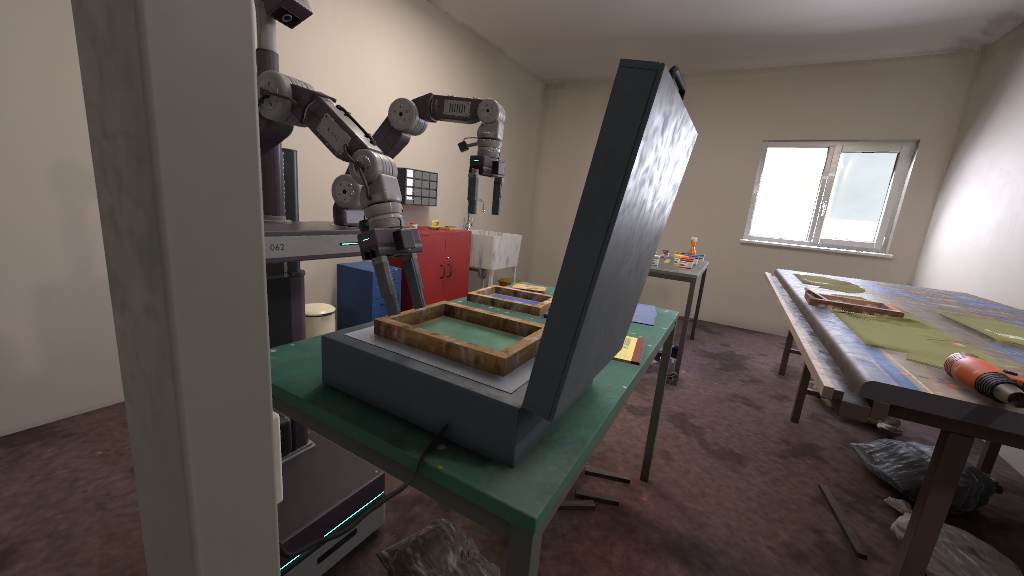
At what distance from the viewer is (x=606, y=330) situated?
2.022 feet

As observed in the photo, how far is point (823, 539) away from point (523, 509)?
1.736 metres

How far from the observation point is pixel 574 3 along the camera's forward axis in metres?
3.149

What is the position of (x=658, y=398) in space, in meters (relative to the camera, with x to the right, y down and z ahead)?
(0.633, 0.477, 1.685)

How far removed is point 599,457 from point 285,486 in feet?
4.431

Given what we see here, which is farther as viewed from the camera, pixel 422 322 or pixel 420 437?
pixel 422 322

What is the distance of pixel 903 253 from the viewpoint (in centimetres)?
376.8

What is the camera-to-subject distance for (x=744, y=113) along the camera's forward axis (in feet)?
13.923

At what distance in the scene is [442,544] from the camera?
3.792 ft

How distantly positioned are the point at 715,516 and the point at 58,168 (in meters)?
3.181

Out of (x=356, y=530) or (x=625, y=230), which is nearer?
(x=625, y=230)

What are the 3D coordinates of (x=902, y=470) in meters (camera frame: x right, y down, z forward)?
(1.806, 0.844, 1.805)

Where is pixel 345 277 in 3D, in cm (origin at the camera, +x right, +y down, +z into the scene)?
(-126.6, -8.0, 296.8)

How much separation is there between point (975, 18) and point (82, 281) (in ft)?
19.264

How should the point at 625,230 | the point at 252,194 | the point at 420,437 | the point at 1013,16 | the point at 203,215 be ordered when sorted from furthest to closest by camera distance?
the point at 1013,16 > the point at 420,437 > the point at 625,230 > the point at 252,194 > the point at 203,215

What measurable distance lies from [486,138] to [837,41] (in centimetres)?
411.9

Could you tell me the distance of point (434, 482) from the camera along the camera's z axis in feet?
1.875

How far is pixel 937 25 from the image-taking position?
3.013 metres

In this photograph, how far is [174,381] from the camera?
9.77 inches

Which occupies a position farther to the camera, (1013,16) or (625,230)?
(1013,16)

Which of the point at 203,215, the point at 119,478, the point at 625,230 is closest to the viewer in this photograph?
the point at 203,215

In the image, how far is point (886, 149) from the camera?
377.1 centimetres

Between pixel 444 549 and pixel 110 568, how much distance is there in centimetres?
102.2
